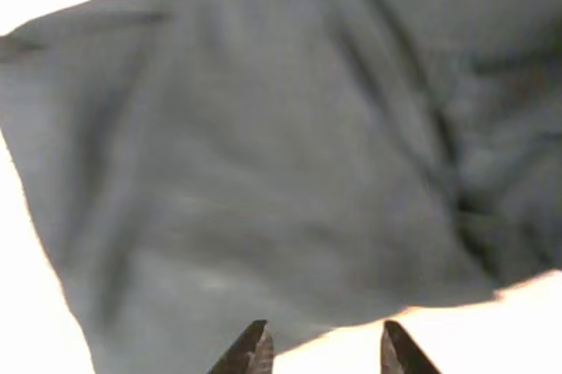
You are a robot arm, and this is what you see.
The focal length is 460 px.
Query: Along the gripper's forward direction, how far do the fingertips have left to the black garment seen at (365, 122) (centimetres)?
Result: 12.5 centimeters
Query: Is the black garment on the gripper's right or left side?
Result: right
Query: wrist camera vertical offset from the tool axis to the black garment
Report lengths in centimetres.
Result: up by 0.6 centimeters
